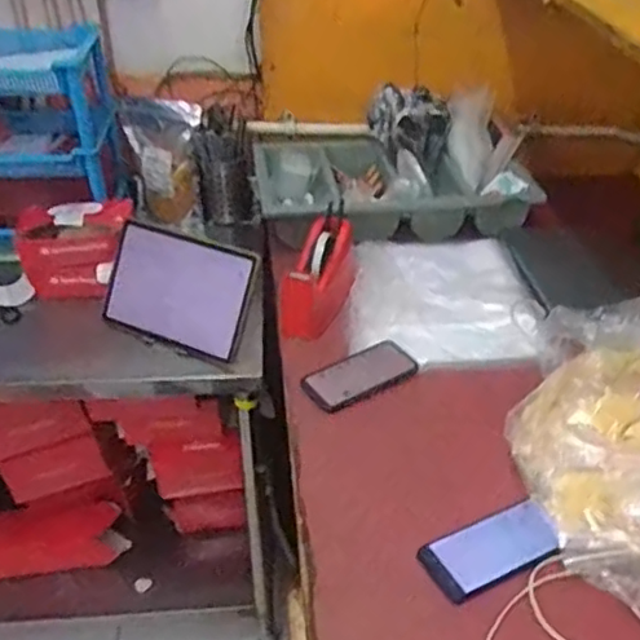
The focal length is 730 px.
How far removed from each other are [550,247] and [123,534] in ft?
3.47

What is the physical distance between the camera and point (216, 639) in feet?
4.71

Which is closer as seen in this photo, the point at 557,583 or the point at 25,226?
the point at 557,583

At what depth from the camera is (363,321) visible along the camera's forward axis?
1.10 m

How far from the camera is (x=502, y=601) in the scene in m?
0.71

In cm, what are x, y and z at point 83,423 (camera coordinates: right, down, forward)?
(-41.7, 18.4, 131.3)

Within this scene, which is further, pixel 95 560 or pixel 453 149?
pixel 95 560

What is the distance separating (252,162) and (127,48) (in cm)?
29.2

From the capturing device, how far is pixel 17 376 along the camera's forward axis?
1.28 meters

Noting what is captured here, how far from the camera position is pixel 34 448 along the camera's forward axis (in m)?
1.36

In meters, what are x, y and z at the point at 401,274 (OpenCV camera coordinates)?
(0.135, -0.074, 1.215)

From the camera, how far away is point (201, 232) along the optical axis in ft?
4.89

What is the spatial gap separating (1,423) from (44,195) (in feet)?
1.40

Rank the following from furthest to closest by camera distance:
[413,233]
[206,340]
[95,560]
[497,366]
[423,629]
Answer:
[95,560], [413,233], [206,340], [497,366], [423,629]

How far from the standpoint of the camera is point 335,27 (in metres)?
1.40

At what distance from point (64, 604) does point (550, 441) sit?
4.059 feet

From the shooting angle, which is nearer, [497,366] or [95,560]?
[497,366]

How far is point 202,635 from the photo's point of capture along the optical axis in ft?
4.74

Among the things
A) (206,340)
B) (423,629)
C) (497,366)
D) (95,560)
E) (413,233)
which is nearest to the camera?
(423,629)

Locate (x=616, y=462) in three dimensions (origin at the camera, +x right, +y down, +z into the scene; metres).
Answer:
(0.327, 0.156, 0.783)

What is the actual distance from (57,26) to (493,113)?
791 mm

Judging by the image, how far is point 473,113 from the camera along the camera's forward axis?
1.38 metres

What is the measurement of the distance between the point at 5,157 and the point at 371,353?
75.3 cm
